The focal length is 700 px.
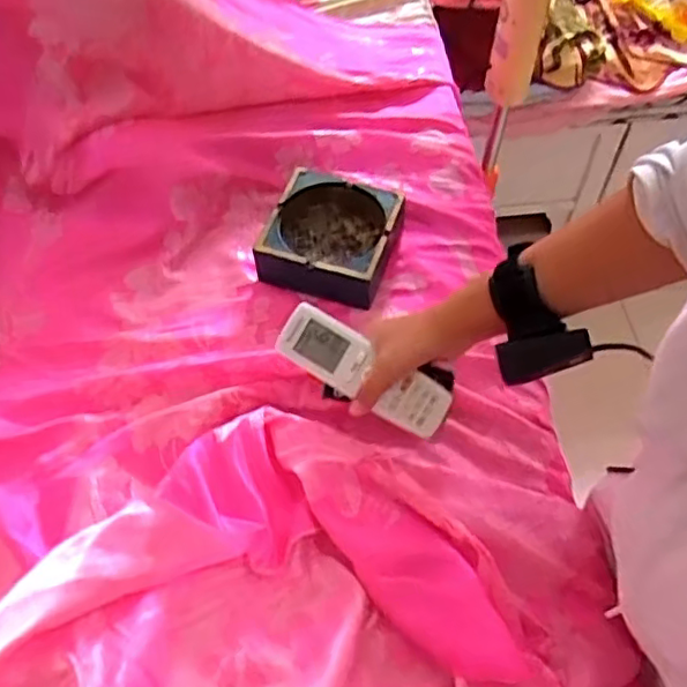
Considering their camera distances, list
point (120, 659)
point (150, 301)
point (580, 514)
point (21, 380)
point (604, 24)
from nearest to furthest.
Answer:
point (120, 659) → point (580, 514) → point (21, 380) → point (150, 301) → point (604, 24)

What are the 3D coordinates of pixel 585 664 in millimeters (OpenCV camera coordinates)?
(192, 254, 570)

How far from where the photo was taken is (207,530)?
23.94 inches

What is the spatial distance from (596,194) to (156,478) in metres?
1.379

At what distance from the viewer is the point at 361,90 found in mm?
944

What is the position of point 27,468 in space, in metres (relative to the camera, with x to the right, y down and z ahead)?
(-0.307, 0.120, 0.673)

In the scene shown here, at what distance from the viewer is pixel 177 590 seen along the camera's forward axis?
616 millimetres

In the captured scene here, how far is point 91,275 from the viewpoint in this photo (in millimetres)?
812

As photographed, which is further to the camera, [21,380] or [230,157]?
[230,157]

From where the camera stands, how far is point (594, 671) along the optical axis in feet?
1.856

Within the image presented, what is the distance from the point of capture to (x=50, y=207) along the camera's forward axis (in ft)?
2.835

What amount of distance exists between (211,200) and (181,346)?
7.69 inches

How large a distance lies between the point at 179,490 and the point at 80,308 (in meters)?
0.279

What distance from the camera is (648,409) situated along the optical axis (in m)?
0.420

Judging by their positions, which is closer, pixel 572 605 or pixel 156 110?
pixel 572 605

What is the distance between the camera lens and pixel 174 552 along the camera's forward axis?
0.617m

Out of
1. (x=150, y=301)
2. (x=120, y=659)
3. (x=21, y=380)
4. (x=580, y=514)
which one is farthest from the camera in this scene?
(x=150, y=301)

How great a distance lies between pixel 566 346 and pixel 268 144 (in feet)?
1.559

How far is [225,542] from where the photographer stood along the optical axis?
60.7cm

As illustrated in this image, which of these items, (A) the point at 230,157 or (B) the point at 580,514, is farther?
(A) the point at 230,157

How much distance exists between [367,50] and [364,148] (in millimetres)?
200

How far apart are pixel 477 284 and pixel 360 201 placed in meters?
0.295

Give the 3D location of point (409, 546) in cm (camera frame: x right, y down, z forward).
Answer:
(5.6, 17.5, 61.2)
